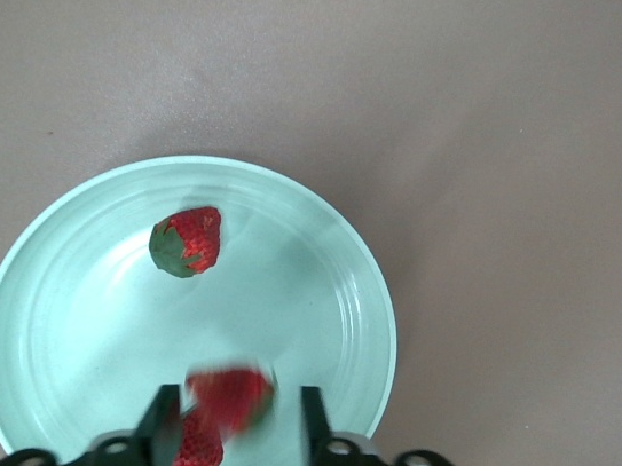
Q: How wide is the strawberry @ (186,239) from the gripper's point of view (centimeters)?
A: Best guess: 3 cm.
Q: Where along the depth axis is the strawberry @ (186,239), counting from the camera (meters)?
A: 0.19 m.
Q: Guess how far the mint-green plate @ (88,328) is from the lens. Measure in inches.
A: The camera is 9 in from the mint-green plate @ (88,328).
